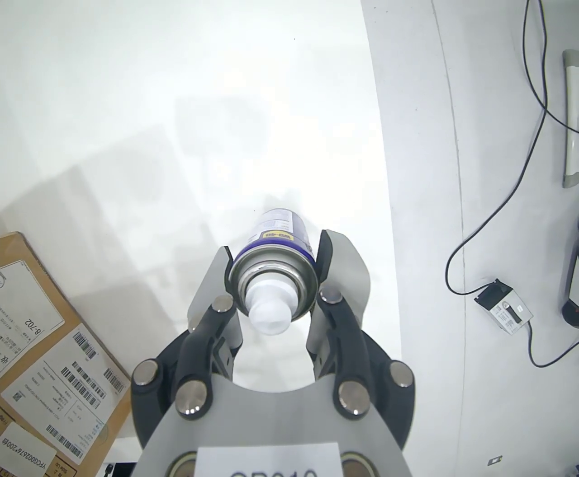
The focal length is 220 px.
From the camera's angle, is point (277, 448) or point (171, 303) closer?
point (277, 448)

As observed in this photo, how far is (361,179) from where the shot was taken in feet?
0.594

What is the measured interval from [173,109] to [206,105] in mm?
25

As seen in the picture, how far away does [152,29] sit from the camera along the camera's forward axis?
0.143m

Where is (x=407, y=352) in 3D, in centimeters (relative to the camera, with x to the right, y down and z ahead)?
(56.8, 52.6, 97.1)

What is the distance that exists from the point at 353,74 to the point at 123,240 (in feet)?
0.777

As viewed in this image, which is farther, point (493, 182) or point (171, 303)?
point (493, 182)

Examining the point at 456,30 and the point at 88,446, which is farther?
the point at 456,30

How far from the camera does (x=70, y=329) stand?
0.214 m

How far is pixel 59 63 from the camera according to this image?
0.147 m

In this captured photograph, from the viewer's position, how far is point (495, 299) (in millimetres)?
837

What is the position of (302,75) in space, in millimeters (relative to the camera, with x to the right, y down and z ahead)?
(15, -118, 154)

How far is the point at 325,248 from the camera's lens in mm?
109

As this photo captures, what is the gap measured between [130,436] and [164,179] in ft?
1.225

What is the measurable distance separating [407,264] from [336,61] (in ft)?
2.800

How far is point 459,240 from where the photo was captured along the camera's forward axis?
80.9 cm

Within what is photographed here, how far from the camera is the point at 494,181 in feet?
2.448
